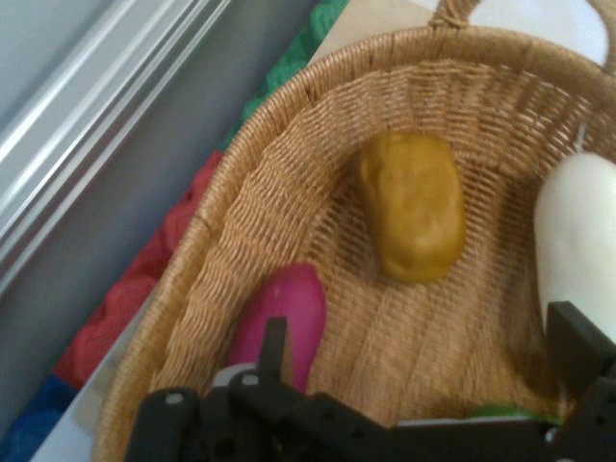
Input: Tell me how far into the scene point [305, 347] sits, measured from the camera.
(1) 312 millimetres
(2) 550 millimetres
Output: 1
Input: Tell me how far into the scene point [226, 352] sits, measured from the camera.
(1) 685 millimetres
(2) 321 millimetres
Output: 2
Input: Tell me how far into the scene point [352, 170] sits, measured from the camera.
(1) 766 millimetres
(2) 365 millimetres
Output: 2
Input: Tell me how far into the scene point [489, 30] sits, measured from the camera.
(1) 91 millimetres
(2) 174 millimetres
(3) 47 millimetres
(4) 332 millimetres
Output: 4
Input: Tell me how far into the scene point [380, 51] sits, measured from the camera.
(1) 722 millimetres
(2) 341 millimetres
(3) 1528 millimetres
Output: 2
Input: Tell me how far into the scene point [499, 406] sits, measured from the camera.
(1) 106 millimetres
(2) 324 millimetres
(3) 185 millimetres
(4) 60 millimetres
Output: 2
